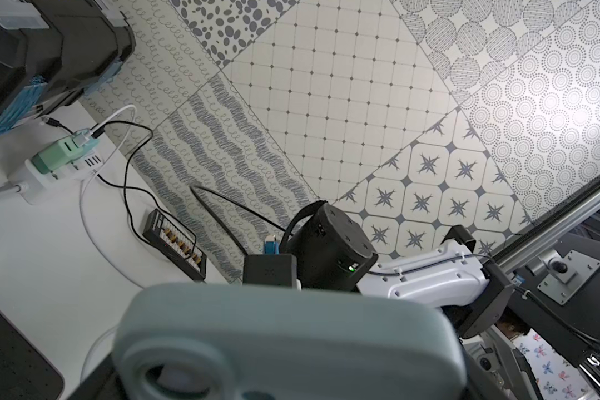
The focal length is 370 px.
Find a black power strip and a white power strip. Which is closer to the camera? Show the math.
Black power strip: at (164, 235), depth ≈ 64.5 cm
White power strip: at (38, 183), depth ≈ 45.6 cm
Compare the depths: 45.6 < 64.5
Answer: white power strip
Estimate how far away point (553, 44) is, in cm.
71.5
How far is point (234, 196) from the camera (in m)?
0.777
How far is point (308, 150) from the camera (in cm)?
75.6
